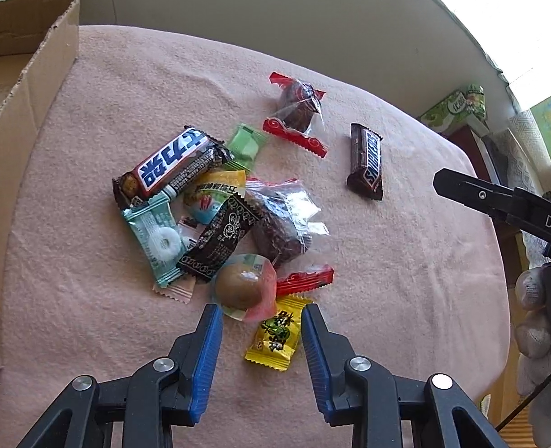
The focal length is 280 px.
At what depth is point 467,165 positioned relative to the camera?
1.380 ft

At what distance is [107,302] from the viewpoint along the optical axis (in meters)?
0.124

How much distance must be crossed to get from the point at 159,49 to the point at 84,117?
99 mm

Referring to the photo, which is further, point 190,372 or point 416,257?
point 416,257

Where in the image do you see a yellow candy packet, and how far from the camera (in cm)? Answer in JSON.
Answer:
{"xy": [274, 336], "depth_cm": 14.6}

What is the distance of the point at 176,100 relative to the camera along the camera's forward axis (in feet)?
0.625

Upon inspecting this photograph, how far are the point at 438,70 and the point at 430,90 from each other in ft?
0.318

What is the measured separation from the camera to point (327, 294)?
19.2cm

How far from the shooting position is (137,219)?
0.441 ft

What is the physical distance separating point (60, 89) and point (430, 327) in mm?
388

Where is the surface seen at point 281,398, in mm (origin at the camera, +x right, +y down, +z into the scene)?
(5, 108, 148)

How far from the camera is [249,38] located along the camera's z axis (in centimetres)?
60.4

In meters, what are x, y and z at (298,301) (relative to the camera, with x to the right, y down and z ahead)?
(0.014, 0.046, 0.163)

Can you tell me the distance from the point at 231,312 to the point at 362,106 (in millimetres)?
283

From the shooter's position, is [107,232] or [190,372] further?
[107,232]

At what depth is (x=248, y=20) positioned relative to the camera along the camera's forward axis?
0.550 metres

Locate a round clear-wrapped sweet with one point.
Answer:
(245, 288)

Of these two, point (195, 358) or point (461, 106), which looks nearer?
point (195, 358)

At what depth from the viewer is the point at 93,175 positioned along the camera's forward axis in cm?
14.4
